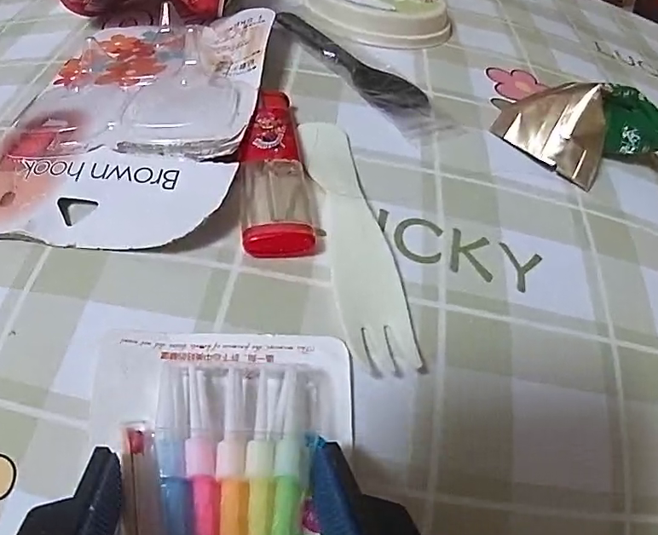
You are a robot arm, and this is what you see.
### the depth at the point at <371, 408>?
13.9 cm

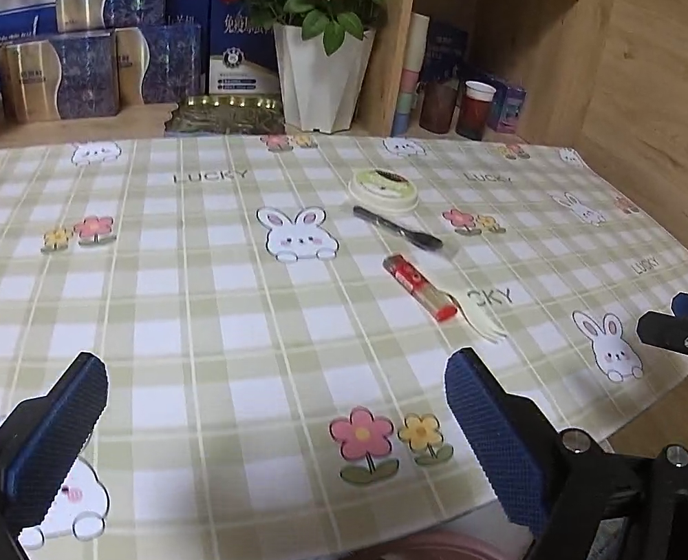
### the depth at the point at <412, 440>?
26.6 cm

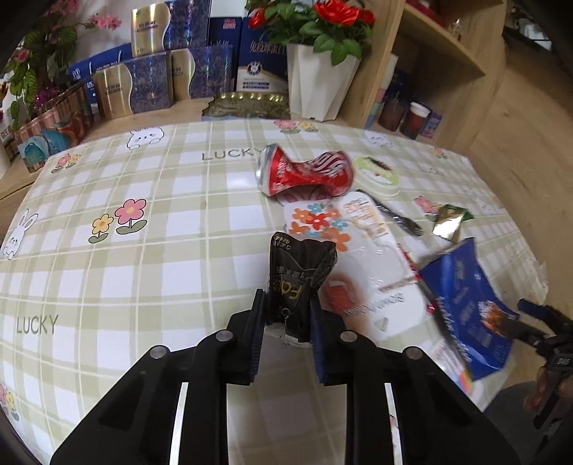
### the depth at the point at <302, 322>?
11.7 cm

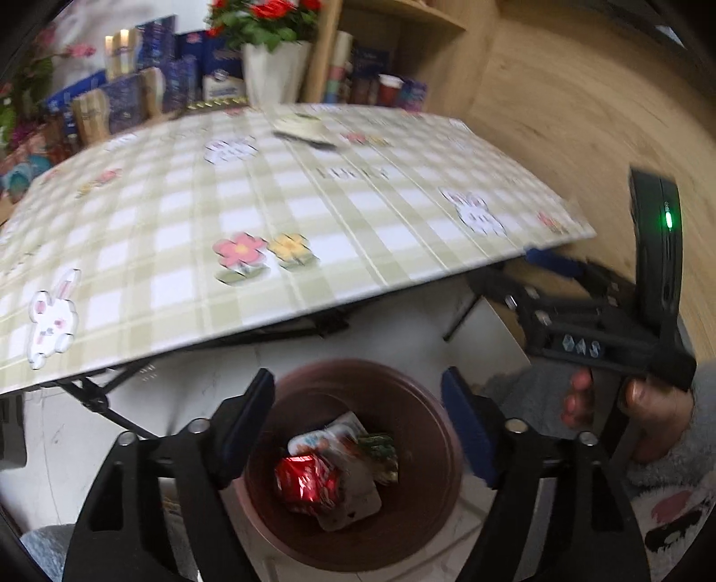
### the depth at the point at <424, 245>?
25.2 cm

